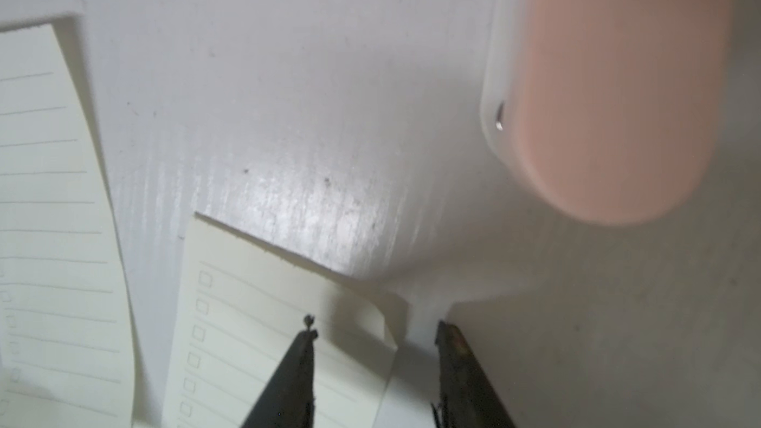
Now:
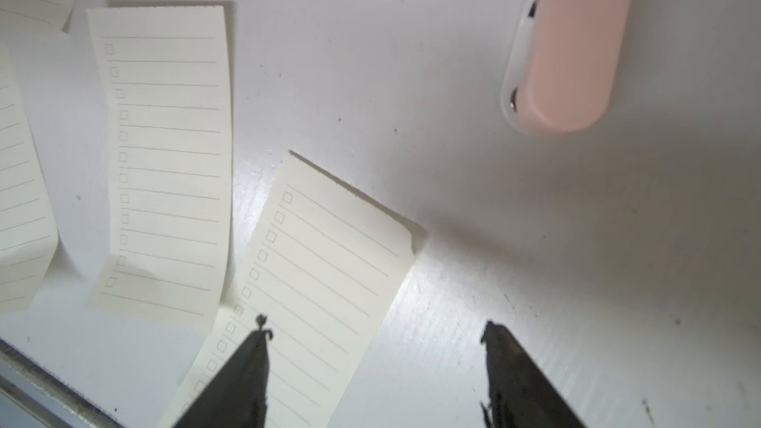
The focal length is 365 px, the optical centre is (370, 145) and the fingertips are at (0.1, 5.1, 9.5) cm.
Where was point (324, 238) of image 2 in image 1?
[262, 331]
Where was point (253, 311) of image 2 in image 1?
out of view
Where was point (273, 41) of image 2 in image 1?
[139, 65]
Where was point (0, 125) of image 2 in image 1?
out of view
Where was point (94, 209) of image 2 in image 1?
out of view
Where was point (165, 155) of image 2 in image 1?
[38, 238]
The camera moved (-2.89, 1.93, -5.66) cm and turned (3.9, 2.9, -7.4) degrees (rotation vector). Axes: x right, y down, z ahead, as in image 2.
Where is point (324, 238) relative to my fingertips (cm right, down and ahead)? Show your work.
In image 1: (262, 331)
Lens distortion: small
Without the rotation = (262, 331) rotated by (-3.9, -2.9, 7.4) degrees = (211, 349)
Disparity in x = 211 - 324 = -113 px
Pixels from centre = 211 - 370 = -159 px
Depth = (focal length * move right - pixels from centre * move ahead) / disparity = (365 * (-2.89) - (-159) * (-5.66)) / (-113) = (-1054.85 - 899.94) / (-113) = -1954.79 / (-113) = 17.3 cm
Right of the camera ≈ -2.2 cm
Down from the camera ≈ 4.1 cm
From the fingertips = (right, down, depth) - fingertips = (-2.2, 4.1, 17.3) - (0.1, 5.1, 9.5) = (-2.3, -1.0, 7.8) cm
If I closed now, would that point be between the fingertips? no
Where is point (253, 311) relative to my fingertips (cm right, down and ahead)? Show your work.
In image 1: out of view, so can't triangulate
Depth by eye ≈ 17.6 cm
Right of the camera ≈ -5.7 cm
Down from the camera ≈ 7.5 cm
From the fingertips = (right, down, depth) - fingertips = (-5.7, 7.5, 17.6) - (0.1, 5.1, 9.5) = (-5.8, 2.4, 8.1) cm
If I closed now, would that point be between the fingertips? no
